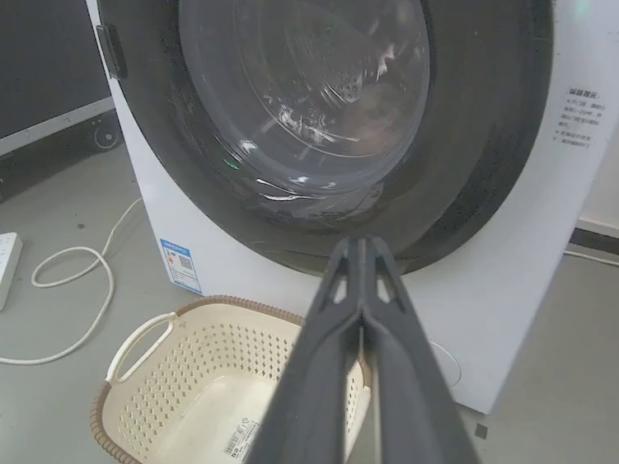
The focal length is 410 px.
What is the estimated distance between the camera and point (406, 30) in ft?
1.176

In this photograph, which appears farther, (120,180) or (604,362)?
(120,180)

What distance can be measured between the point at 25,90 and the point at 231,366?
0.920 m

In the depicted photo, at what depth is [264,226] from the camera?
0.516 m

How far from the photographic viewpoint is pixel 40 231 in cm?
104.0

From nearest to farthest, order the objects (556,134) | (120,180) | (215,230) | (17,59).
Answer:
(556,134) → (215,230) → (17,59) → (120,180)

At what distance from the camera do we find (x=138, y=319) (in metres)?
0.785

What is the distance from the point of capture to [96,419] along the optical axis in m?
0.468

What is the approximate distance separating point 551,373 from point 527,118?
54.8 centimetres

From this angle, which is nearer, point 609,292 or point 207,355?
point 207,355

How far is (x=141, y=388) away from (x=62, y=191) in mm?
863

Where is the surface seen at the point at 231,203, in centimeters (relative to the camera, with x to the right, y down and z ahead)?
(-10.0, -3.6, 53.3)

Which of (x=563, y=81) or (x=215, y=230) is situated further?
(x=215, y=230)

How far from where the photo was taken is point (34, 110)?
3.619 feet

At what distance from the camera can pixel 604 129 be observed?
0.297 metres

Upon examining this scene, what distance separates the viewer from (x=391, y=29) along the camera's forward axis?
1.209 feet

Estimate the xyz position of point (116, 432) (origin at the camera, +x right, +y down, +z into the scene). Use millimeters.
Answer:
(-225, 235, 491)

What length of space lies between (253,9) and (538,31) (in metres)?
0.310

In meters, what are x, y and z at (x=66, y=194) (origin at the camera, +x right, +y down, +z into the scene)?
(-0.675, -0.104, 1.180)

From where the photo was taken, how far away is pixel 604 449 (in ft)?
1.766

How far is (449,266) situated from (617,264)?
656 millimetres

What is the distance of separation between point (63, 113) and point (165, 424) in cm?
96.7

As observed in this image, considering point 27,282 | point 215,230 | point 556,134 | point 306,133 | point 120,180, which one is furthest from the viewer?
point 120,180
